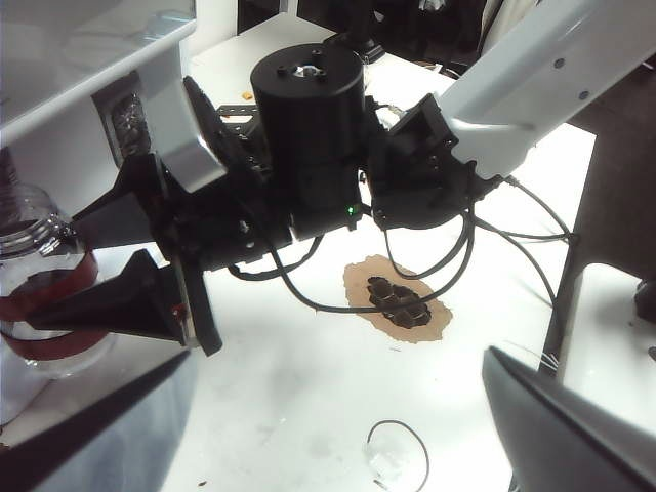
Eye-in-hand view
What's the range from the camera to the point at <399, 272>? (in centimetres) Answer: 49
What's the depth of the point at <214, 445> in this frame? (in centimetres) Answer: 36
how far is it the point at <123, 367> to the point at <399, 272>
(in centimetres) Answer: 27
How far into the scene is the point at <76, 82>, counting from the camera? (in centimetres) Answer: 26
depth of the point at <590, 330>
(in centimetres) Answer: 48
